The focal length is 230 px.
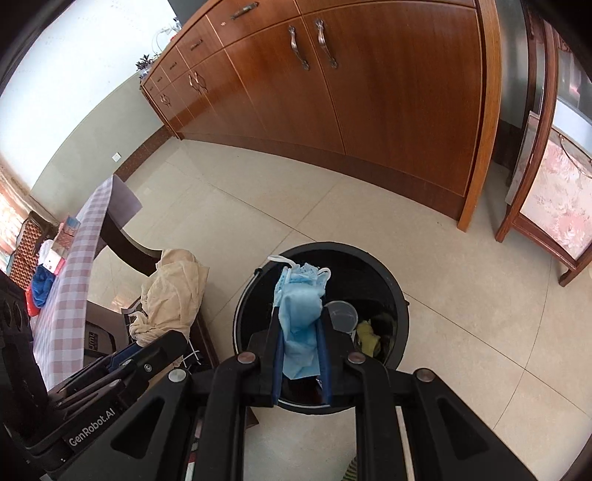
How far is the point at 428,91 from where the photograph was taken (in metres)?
0.306

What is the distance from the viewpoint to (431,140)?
1.322 feet

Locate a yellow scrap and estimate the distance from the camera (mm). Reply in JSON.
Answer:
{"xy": [368, 333], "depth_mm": 433}

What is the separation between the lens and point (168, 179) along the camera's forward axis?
1.361 meters

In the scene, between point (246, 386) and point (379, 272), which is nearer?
point (246, 386)

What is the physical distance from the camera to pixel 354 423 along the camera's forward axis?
380 millimetres

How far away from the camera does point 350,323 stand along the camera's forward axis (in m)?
0.464

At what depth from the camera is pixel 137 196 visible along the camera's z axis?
148.5 cm

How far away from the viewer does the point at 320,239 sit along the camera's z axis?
0.660 metres

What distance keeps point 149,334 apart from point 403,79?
55.7 cm

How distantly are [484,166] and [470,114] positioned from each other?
117 mm

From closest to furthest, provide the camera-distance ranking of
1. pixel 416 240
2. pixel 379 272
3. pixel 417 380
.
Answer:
pixel 417 380, pixel 379 272, pixel 416 240

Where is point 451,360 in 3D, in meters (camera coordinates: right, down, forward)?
(0.339, 0.233, 0.377)

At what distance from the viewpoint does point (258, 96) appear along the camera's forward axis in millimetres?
667

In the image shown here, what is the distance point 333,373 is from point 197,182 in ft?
4.263

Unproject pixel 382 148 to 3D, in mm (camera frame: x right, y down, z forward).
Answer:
(226, -289, 537)

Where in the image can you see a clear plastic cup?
[342,315]

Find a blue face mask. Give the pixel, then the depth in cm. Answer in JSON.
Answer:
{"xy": [300, 318], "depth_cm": 11.0}

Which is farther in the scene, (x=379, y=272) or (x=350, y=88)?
(x=350, y=88)

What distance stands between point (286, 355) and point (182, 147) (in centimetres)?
211.2
